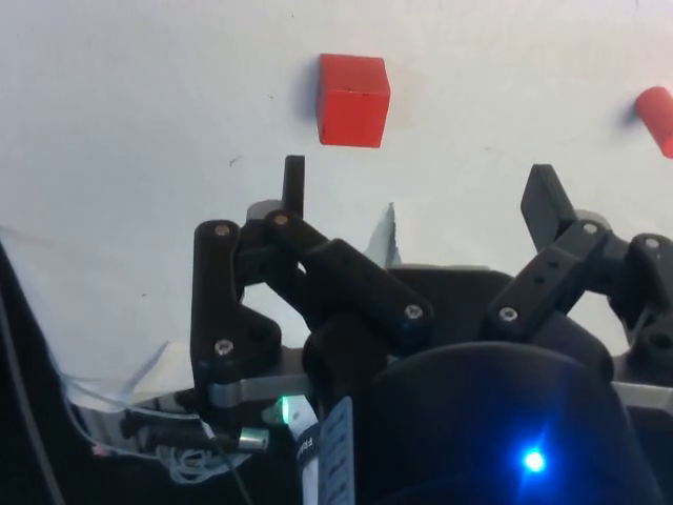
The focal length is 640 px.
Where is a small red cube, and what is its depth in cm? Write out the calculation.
Pixel: (353, 92)
Edge pixels: (351, 146), (356, 55)
Size in pixels = √((356 − 351)² + (146 − 55)²) = 91 px
Actual size ≈ 6.8 cm
Distance from the camera = focal length × actual size ÷ size in pixels = 640 × 6.8 ÷ 91 = 47.8 cm
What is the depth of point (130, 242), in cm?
63.1
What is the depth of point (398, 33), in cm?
48.6
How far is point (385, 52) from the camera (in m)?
0.497
